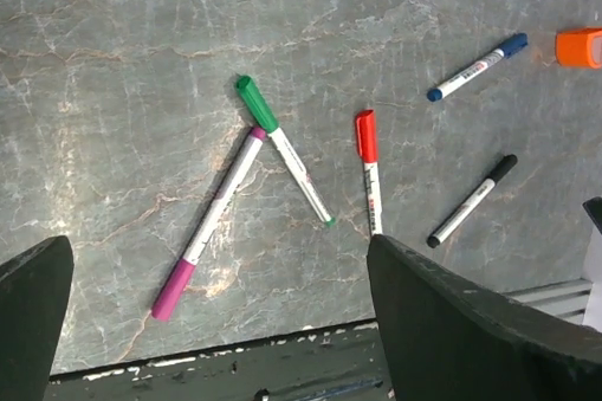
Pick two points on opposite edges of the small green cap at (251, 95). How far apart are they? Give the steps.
Actual size ≈ 4.2 cm
Edges: (240, 77), (272, 130)
Size in pixels = sqrt((272 - 240)^2 + (130 - 77)^2) = 62 px
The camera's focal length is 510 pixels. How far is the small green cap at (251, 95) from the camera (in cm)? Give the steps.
Depth = focal length * actual size / size in pixels = 510 * 4.2 / 62 = 34.5 cm
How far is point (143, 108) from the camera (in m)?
0.302
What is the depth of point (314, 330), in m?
0.429
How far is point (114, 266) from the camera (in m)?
0.314
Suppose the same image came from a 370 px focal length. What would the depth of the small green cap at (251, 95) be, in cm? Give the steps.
Depth = focal length * actual size / size in pixels = 370 * 4.2 / 62 = 25.1 cm
